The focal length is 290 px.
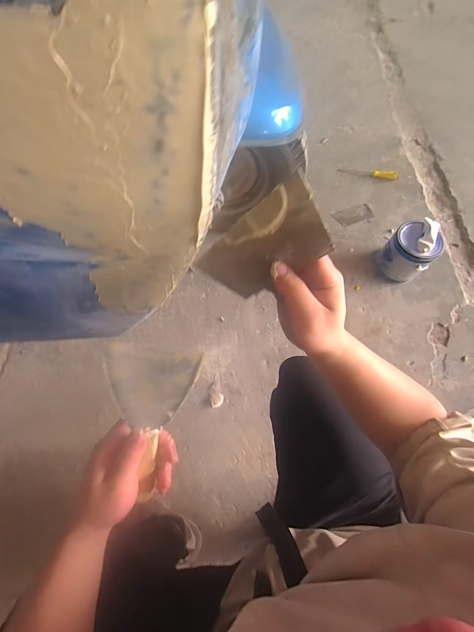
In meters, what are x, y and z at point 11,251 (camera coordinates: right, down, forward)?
(-0.220, -0.063, 0.282)

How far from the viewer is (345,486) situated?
1.629ft

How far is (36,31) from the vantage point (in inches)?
5.31

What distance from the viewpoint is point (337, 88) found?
147.1 centimetres

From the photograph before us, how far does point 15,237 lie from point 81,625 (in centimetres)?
39.6

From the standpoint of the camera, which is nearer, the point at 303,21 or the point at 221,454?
the point at 221,454

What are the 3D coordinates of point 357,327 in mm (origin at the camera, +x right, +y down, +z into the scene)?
(419, 41, 1004)

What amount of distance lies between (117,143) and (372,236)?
3.819 ft

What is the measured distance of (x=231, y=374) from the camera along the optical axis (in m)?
0.966

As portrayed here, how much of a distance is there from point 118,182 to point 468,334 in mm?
1236

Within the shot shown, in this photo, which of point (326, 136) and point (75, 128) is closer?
point (75, 128)

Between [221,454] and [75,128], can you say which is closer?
[75,128]

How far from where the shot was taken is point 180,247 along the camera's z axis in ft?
1.059

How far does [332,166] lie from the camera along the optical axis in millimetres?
1293

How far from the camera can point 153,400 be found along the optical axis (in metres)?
0.306

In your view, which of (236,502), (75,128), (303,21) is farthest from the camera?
(303,21)

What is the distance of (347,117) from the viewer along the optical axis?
54.54 inches

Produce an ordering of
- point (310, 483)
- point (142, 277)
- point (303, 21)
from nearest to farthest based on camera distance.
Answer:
point (142, 277) < point (310, 483) < point (303, 21)

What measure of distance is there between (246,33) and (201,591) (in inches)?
34.13

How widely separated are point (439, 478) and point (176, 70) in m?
0.427

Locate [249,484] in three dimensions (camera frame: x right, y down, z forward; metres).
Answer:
(0.036, 0.497, 0.856)

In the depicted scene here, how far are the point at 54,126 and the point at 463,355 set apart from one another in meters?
1.241

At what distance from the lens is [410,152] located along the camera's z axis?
1.309 meters
